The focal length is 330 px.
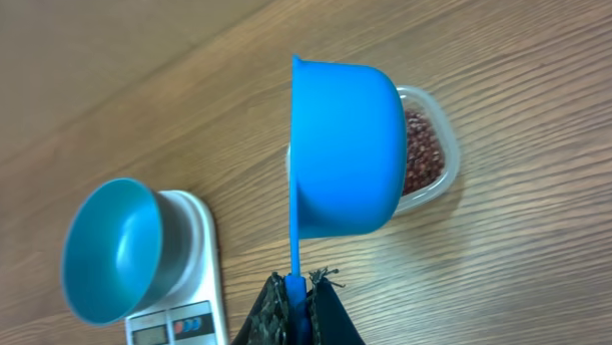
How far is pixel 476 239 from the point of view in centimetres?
31.6

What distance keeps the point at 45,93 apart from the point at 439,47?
674mm

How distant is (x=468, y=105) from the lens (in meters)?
0.35

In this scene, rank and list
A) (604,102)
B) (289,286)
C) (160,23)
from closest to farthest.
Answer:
1. (289,286)
2. (604,102)
3. (160,23)

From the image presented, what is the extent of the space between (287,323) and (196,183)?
44.8cm

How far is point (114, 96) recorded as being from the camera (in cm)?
62.8

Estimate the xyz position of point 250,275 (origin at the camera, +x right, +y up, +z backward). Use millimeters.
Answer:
(-69, -129, -407)

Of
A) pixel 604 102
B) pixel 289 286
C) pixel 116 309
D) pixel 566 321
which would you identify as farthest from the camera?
pixel 116 309

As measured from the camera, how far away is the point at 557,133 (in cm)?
31.1

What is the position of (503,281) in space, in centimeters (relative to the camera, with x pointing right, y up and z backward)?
(18.4, -10.1, -29.8)

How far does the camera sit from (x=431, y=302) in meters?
0.32

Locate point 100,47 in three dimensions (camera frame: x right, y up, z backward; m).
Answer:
(-0.340, 0.207, -0.536)

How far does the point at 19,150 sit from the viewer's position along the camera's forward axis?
0.72 metres

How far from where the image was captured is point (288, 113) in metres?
0.45

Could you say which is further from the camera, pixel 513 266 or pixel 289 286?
pixel 513 266

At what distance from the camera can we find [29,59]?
528 mm

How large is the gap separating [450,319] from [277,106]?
1.085 ft

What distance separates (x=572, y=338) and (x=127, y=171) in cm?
61.8

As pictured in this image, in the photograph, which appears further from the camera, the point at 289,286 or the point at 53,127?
the point at 53,127

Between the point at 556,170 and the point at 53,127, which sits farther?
the point at 53,127

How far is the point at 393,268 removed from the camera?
1.120 ft

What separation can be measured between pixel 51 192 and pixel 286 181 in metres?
0.52

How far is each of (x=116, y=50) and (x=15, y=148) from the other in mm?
396
